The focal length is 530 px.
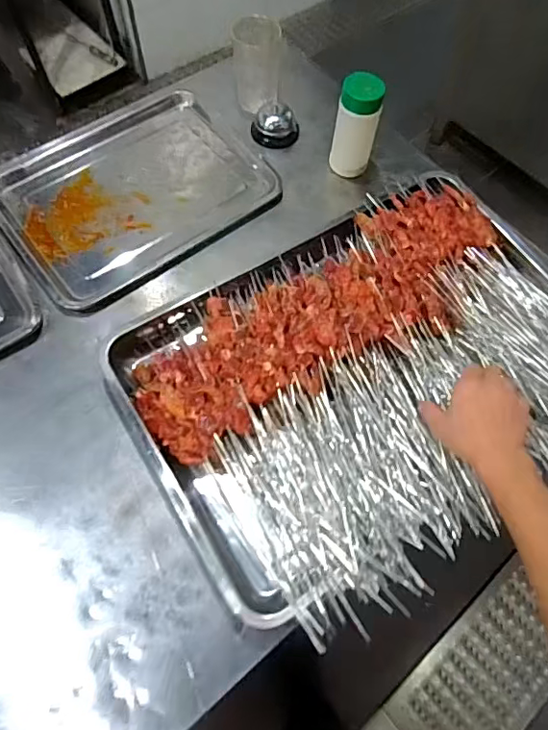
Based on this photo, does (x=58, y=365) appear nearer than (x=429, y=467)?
No

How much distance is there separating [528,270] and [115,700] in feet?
2.408

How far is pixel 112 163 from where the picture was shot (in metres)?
0.841

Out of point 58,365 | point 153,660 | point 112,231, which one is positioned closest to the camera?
point 153,660

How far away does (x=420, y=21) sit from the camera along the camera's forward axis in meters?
1.617

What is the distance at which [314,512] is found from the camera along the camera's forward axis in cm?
59.6

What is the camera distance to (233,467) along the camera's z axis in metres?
0.623

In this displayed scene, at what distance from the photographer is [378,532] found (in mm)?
589

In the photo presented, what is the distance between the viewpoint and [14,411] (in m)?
0.674

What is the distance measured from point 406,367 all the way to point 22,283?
1.722 feet

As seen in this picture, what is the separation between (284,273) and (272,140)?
30.0 cm

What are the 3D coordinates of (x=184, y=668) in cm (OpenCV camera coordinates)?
(-9.1, 31.0, 57.9)

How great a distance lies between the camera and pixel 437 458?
0.618 m

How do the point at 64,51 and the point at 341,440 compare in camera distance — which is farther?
the point at 64,51

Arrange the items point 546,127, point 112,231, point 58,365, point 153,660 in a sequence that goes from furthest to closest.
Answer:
point 546,127 > point 112,231 > point 58,365 > point 153,660

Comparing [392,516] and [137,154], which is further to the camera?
[137,154]

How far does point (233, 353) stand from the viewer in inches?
25.38

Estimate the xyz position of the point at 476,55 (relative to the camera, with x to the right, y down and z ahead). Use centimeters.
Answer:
(63.7, -97.7, 158.7)

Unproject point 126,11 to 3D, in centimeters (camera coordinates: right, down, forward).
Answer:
(-49.3, -119.1, 174.0)

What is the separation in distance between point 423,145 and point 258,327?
1.554 meters

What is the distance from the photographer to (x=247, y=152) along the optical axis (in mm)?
872

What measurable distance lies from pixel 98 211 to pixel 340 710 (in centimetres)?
112.1

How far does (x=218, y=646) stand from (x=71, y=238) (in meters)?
0.571
